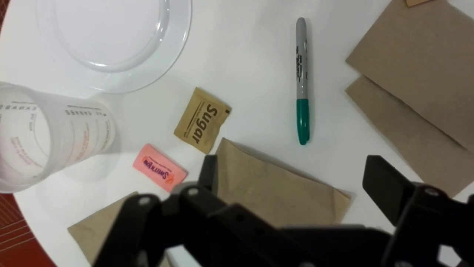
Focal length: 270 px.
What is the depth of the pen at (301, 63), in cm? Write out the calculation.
Physical span ≈ 13.8 cm
Edge pixels: (300, 17), (303, 144)
Span in the image = √((303 - 300)² + (144 - 17)²) = 127 px
Distance = focal length × physical span / span in the image = 270 × 13.8 / 127 = 29.3 cm
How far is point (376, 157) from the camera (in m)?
0.150
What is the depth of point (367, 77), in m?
0.293
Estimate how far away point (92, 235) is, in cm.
35.7
